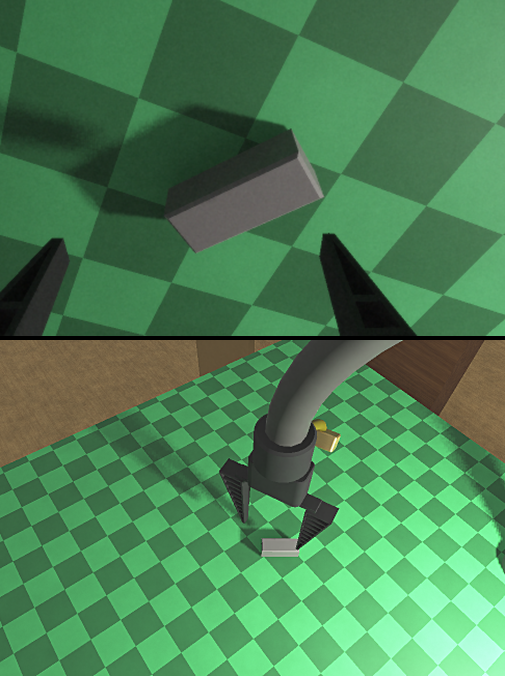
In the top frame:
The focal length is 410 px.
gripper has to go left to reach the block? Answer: no
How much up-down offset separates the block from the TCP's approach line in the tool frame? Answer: In tool coordinates, the vertical delta from the gripper's pointing axis to the block is 0.7 cm up.
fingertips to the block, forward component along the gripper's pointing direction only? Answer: The along-axis distance from the fingertips to the block works out to 2.1 cm.
